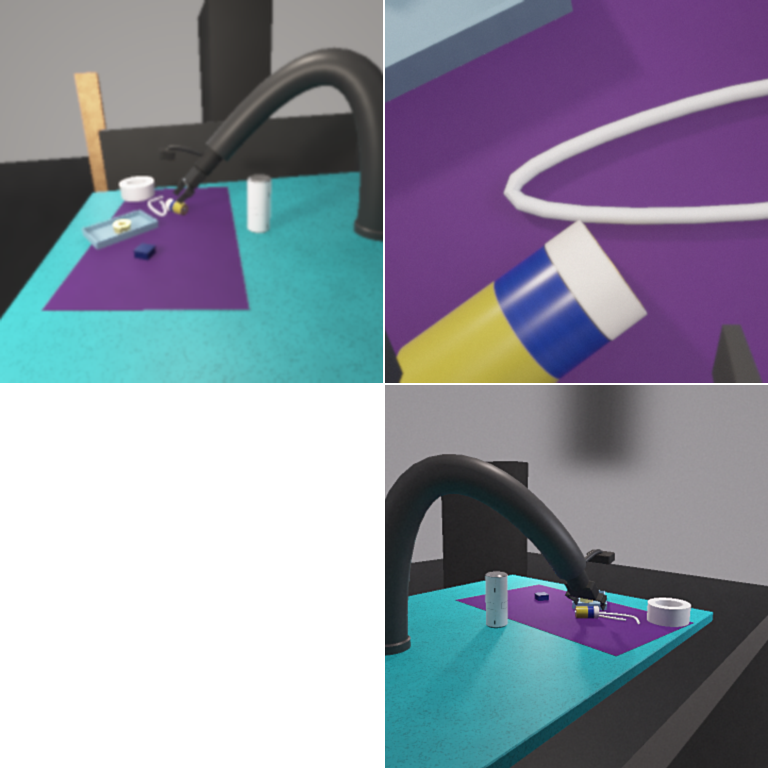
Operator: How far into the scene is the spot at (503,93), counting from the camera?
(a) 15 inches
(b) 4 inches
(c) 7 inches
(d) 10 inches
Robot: c
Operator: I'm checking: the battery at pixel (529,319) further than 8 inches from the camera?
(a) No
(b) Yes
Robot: a
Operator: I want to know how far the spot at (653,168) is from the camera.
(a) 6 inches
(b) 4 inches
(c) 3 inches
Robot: a
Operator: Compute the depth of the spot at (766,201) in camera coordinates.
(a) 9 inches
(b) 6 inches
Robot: b
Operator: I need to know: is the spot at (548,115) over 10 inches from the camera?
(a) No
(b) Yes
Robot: a
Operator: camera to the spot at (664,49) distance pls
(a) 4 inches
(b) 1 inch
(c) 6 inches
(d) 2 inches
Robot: c
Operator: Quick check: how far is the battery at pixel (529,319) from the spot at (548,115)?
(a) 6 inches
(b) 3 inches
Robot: b
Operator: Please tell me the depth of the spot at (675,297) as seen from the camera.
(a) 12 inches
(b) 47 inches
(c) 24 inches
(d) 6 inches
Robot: d
